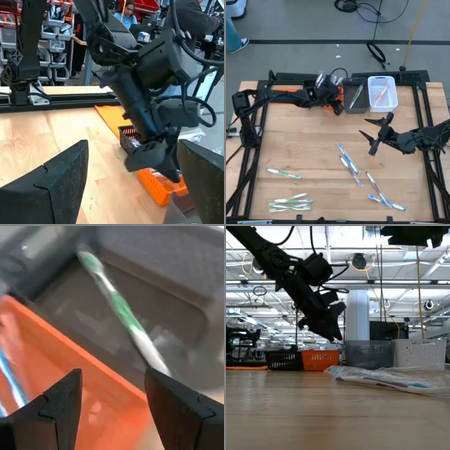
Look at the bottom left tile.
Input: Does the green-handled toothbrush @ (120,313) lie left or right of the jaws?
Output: Right.
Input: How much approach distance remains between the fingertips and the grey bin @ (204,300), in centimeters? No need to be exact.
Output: Approximately 13 cm.
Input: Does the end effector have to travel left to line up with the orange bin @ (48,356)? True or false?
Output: True.
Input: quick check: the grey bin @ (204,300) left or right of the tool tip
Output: Right.
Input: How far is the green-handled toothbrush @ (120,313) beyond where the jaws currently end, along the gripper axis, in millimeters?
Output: Approximately 113 mm.
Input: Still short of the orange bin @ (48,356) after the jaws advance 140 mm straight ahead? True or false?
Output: False.
